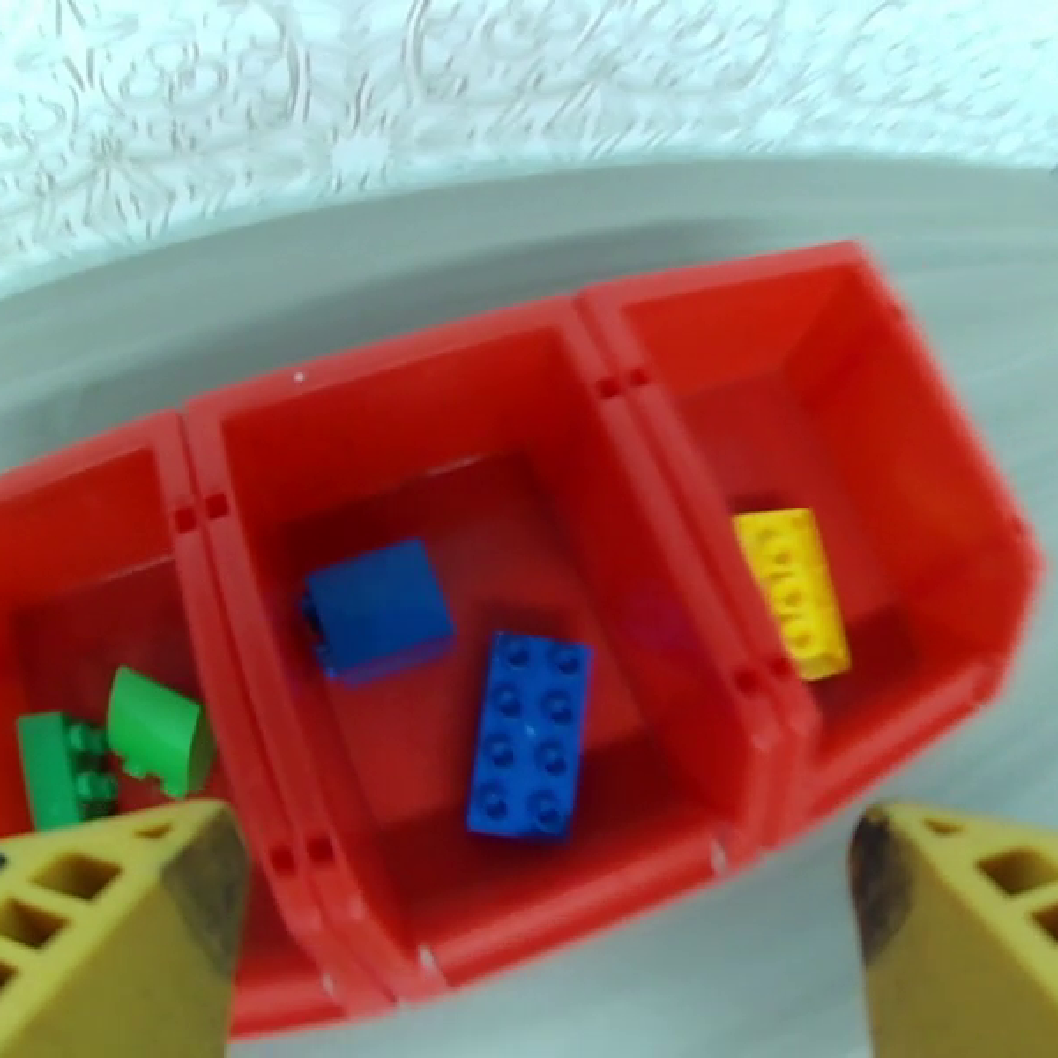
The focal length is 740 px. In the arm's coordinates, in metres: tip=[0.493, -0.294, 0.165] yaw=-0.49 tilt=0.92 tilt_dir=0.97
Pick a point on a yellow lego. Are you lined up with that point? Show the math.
Yellow lego: pixel (780, 542)
Going straight down, the gripper lands at: (477, 837)
Offset right in the image ≈ 0.110 m
Offset up in the image ≈ 0.103 m
Image right, in the arm's axes = (cos(yaw), sin(yaw)) = (cos(-0.49), sin(-0.49)) = (0.882, -0.471)
Image up, in the arm's axes = (-sin(yaw), cos(yaw)) = (0.471, 0.882)
Move = offset right × image right + offset up × image up = 0.110 × (0.882, -0.471) + 0.103 × (0.471, 0.882) = (0.146, 0.039) m
Goal = tip + move = (0.493, -0.294) + (0.146, 0.039) = (0.639, -0.255) m
Distance to move = √(0.146² + 0.039²) = 0.151 m
Lined up (within 0.02 m)? 0.151 ≥ 0.02, so no
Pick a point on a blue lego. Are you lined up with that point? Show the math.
Blue lego: pixel (535, 686)
Going straight down, the gripper lands at: (477, 837)
Offset right in the image ≈ 0.018 m
Offset up in the image ≈ 0.048 m
Image right, in the arm's axes = (cos(yaw), sin(yaw)) = (cos(-0.49), sin(-0.49)) = (0.882, -0.471)
Image up, in the arm's axes = (-sin(yaw), cos(yaw)) = (0.471, 0.882)
Move = offset right × image right + offset up × image up = 0.018 × (0.882, -0.471) + 0.048 × (0.471, 0.882) = (0.038, 0.034) m
Goal = tip + move = (0.493, -0.294) + (0.038, 0.034) = (0.531, -0.260) m
Distance to move = √(0.038² + 0.034²) = 0.051 m
Lined up (within 0.02 m)? 0.051 ≥ 0.02, so no
